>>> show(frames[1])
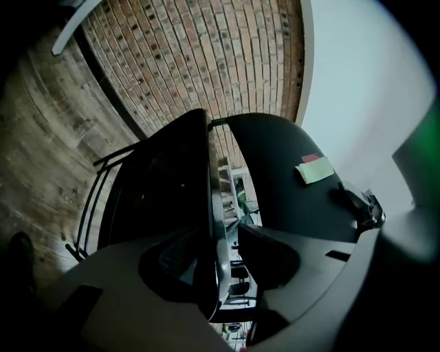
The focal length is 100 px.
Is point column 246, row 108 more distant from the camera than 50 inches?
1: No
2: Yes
1

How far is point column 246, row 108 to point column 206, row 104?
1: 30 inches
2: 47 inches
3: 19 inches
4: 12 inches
4

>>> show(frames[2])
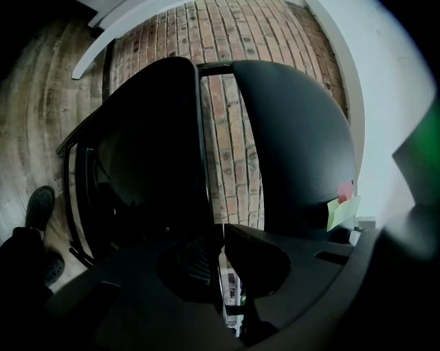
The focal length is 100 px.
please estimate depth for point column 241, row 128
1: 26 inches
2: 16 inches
2

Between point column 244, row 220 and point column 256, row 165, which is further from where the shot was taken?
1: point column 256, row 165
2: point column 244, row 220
2

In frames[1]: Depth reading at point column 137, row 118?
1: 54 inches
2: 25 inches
2

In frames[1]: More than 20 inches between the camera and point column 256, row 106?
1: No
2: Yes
2

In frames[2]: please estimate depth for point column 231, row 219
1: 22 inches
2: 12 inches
1

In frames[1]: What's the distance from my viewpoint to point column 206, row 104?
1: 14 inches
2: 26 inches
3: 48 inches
2

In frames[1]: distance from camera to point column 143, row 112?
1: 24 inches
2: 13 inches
1

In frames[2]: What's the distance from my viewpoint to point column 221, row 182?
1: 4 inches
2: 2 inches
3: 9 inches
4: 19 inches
4

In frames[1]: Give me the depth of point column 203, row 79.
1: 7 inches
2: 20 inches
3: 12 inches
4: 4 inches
2

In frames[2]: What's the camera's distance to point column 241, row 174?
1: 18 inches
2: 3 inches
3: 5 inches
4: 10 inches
1

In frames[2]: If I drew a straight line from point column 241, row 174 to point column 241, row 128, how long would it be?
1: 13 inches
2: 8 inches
2

